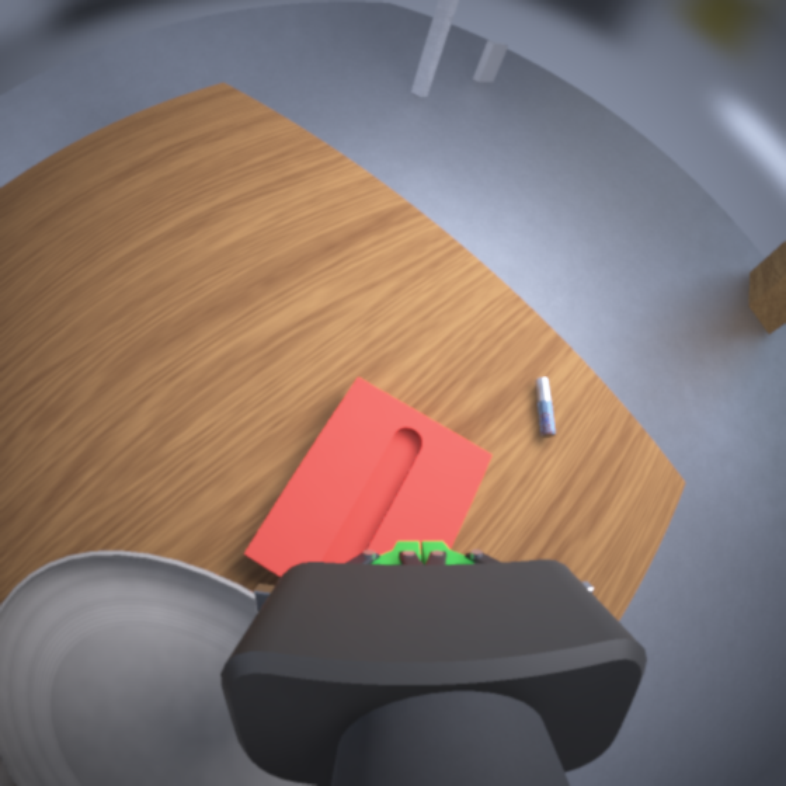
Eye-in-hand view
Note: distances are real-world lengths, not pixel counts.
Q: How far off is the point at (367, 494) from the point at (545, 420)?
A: about 0.14 metres
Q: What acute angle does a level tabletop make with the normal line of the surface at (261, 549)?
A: about 90 deg
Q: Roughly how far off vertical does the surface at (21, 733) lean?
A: about 69 deg
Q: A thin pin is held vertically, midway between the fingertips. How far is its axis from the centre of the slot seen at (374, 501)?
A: about 0.03 metres
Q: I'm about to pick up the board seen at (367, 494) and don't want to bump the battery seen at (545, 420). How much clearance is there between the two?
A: about 0.05 metres
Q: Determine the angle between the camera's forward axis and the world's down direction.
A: about 27 deg
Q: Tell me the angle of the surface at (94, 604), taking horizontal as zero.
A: about 15 deg
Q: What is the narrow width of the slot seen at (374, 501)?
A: about 0.02 metres
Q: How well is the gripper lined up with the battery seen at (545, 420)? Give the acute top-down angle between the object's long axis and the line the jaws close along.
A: about 89 deg
